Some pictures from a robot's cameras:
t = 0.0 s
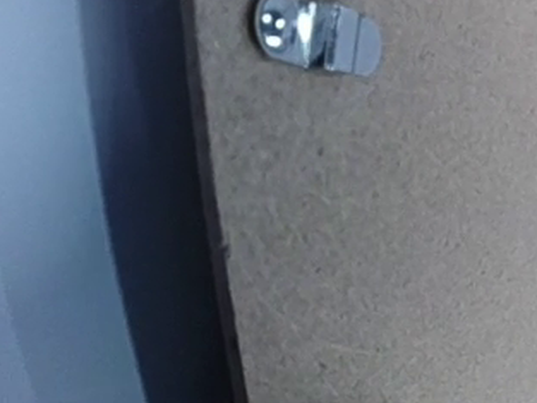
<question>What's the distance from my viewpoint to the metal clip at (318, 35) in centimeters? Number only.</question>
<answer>8.7</answer>
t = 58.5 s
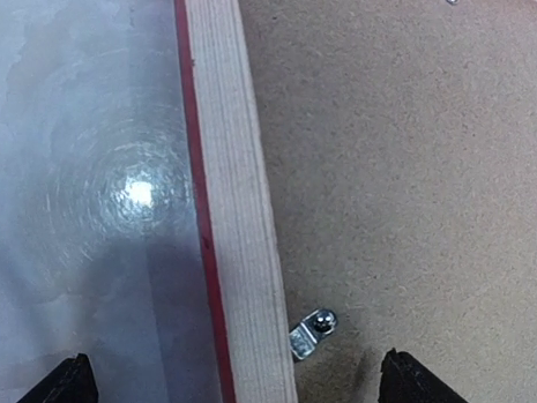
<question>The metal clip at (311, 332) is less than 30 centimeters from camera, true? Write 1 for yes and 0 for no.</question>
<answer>1</answer>
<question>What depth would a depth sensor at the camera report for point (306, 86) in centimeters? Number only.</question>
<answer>11.5</answer>
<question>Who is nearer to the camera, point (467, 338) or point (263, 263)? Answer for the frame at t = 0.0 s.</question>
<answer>point (263, 263)</answer>
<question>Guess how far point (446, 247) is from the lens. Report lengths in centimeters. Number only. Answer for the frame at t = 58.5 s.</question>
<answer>12.2</answer>
